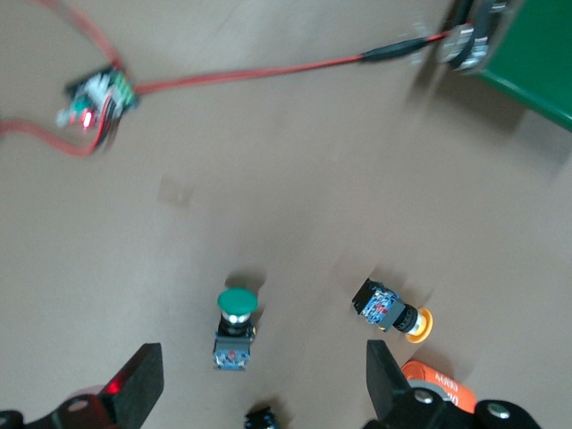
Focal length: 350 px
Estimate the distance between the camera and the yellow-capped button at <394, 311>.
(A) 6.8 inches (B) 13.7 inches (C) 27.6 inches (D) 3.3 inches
B
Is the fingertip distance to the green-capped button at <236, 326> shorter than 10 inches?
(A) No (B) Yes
B
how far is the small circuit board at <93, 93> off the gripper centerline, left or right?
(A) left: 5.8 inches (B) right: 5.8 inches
A
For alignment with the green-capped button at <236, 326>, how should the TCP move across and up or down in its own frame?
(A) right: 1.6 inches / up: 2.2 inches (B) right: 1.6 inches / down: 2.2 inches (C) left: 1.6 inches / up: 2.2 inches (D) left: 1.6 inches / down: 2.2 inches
D
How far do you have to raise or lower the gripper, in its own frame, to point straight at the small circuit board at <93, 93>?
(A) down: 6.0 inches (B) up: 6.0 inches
B
